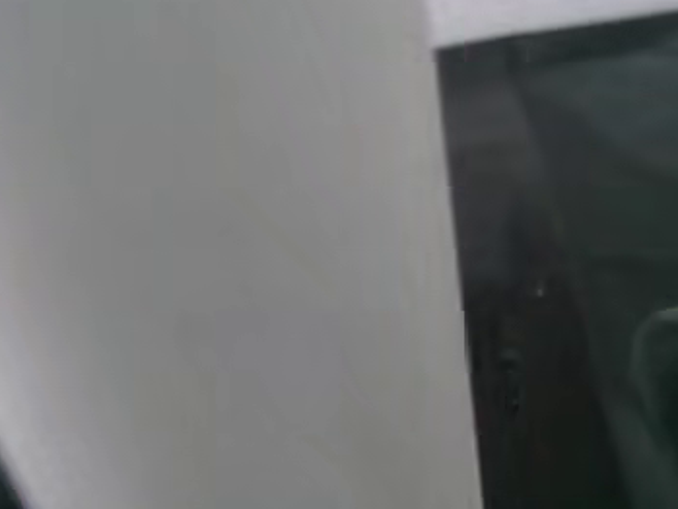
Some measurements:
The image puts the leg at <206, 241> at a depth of 5.1 cm.
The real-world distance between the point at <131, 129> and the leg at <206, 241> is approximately 0.9 cm.
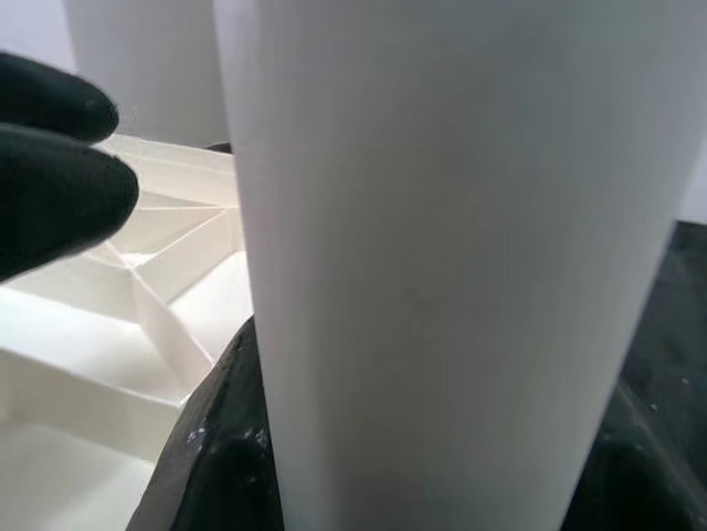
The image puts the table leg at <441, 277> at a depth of 5.1 cm.
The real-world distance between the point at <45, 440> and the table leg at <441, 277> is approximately 19.4 cm.
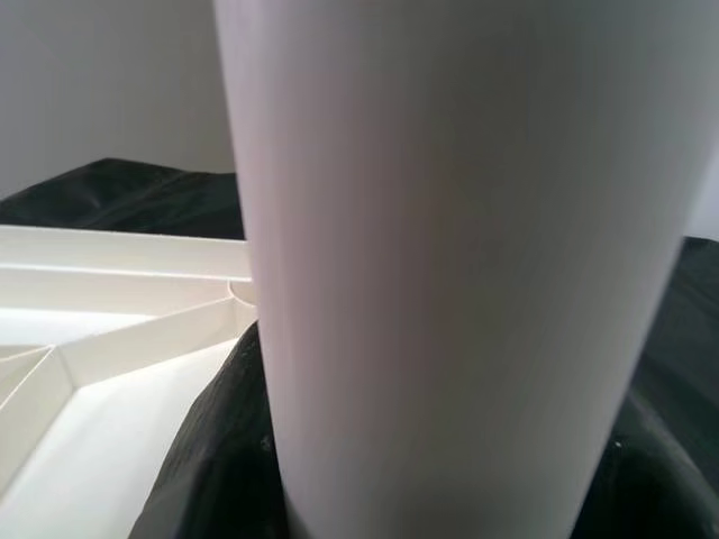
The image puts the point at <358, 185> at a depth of 4.8 cm.
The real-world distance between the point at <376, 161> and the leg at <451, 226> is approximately 1.0 cm.
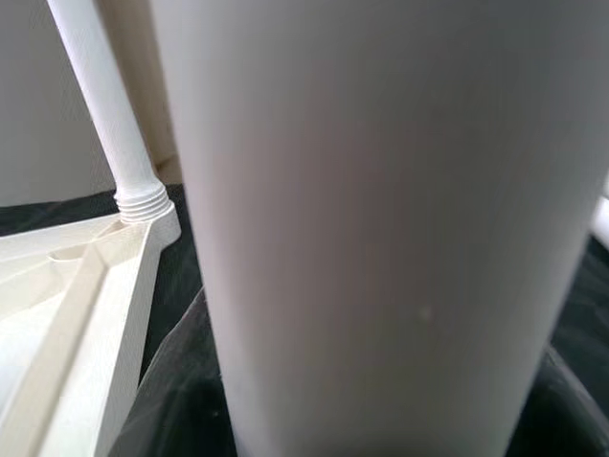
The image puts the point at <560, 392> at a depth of 6.1 cm.
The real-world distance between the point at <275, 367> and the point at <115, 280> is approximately 36.7 cm.
